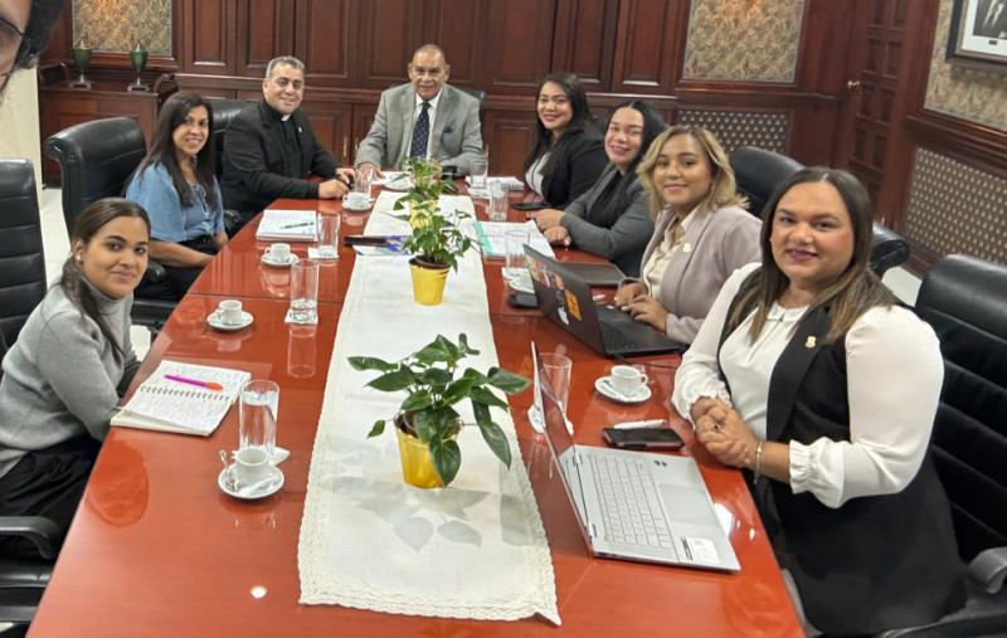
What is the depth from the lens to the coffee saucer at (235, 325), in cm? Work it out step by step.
Opposite edges: (206, 321), (253, 322)
True size across the view ≈ 10.9 cm
Apparent size = √((253 − 206)² + (322 − 321)²) = 47 px
Focal length ≈ 980 px
Distance = focal length × true size / apparent size = 980 × 10.9 / 47 = 227.3 cm
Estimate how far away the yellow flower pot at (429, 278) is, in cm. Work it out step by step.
Opposite edges: (419, 257), (419, 304)
True size across the view ≈ 12.1 cm
Apparent size = 304 − 257 = 47 px
Distance = focal length × true size / apparent size = 980 × 12.1 / 47 = 252.3 cm
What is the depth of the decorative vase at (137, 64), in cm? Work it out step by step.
Opposite edges: (139, 42), (137, 91)
True size across the view ≈ 30.6 cm
Apparent size = √((139 − 137)² + (91 − 42)²) = 49 px
Distance = focal length × true size / apparent size = 980 × 30.6 / 49 = 612.0 cm
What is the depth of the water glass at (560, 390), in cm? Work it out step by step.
Opposite edges: (568, 357), (570, 433)
True size across the view ≈ 14.5 cm
Apparent size = √((570 − 568)² + (433 − 357)²) = 76 px
Distance = focal length × true size / apparent size = 980 × 14.5 / 76 = 187.0 cm
